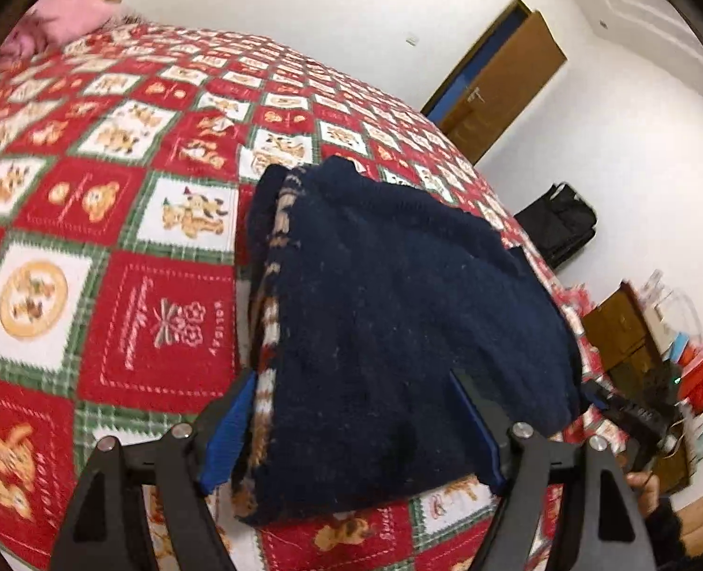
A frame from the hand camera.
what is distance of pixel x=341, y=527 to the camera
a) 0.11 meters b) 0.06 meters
a
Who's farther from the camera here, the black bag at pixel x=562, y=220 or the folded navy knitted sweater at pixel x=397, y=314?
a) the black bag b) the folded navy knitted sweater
a
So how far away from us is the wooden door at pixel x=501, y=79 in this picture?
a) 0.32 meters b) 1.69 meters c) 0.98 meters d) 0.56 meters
b
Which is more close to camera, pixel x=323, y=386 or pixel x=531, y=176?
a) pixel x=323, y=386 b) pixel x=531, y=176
a
